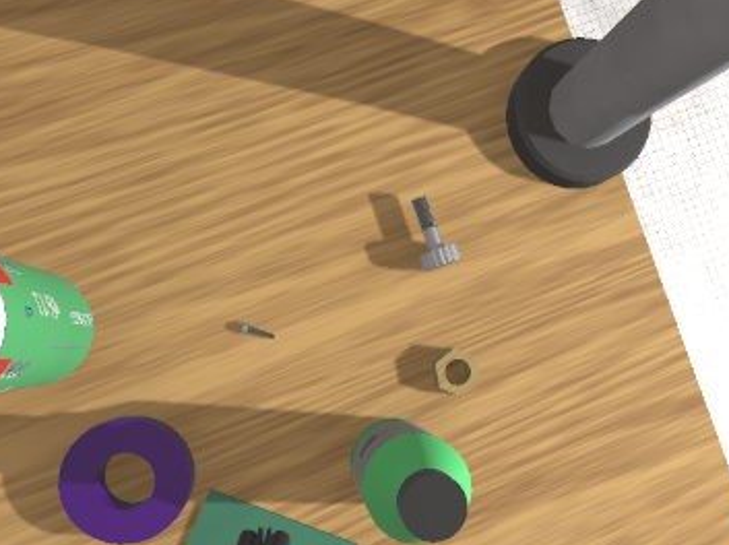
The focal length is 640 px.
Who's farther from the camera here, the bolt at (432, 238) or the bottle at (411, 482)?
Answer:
bolt
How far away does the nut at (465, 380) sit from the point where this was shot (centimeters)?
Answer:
38.6
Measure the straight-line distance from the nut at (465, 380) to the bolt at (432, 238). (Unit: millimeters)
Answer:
89
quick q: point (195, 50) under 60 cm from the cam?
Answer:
Yes.
